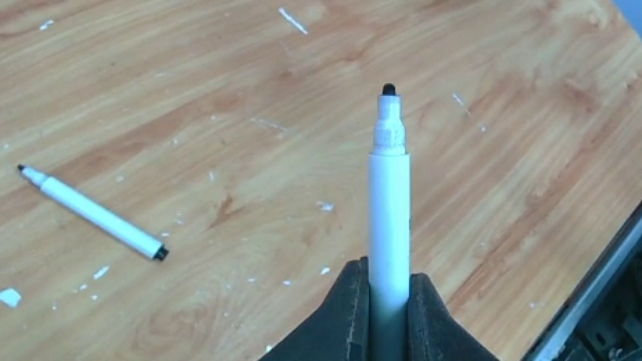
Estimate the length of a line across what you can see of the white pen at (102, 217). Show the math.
True size ≈ 8.6 cm
Opposite edges: (19, 168), (165, 255)
Size in the image = sqrt((165 - 19)^2 + (255 - 168)^2) = 170 px
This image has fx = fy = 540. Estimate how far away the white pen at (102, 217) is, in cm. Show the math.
Depth = focal length * true size / size in the image = 540 * 8.6 / 170 = 27.3 cm
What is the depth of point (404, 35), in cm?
44.2
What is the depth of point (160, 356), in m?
0.283
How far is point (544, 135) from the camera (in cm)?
47.8
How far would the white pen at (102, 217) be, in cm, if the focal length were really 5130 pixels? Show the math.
Depth = focal length * true size / size in the image = 5130 * 8.6 / 170 = 259.5 cm
